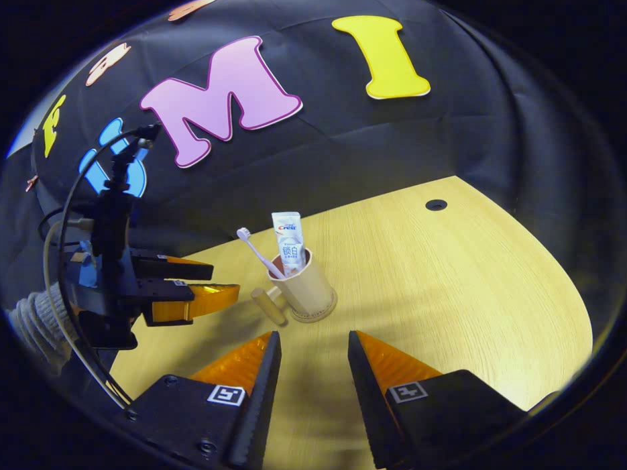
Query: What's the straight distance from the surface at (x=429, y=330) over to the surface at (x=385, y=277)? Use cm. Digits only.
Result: 12.8
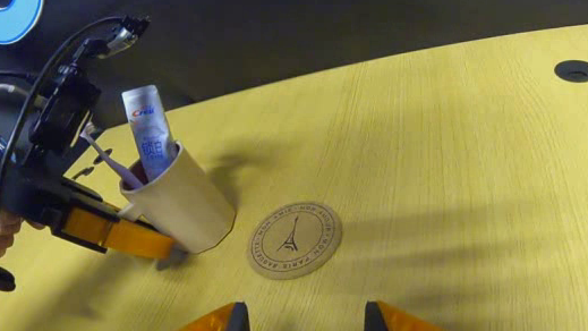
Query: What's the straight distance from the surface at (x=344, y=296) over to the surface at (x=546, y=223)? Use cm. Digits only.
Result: 15.2
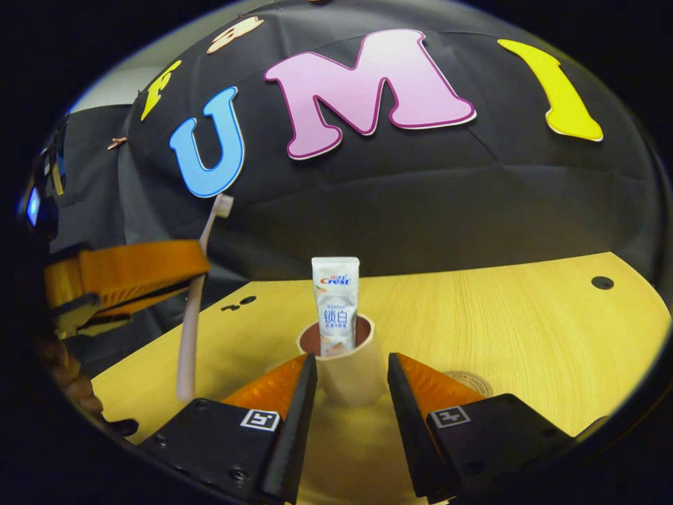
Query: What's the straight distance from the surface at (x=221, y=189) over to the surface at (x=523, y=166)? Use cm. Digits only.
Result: 67.1
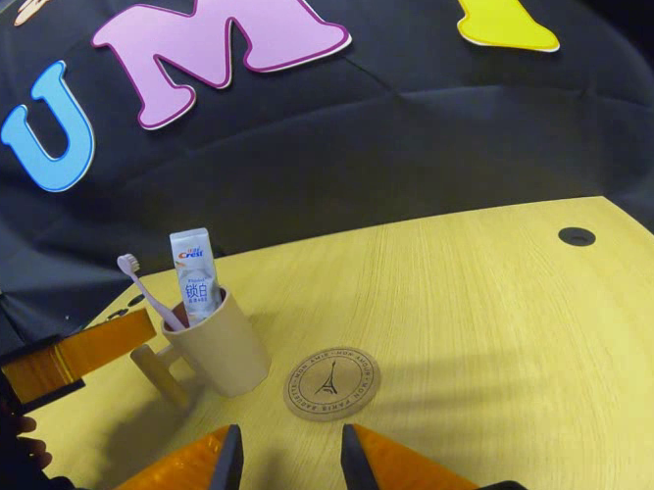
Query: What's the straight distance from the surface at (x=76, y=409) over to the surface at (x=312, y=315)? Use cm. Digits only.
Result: 38.2
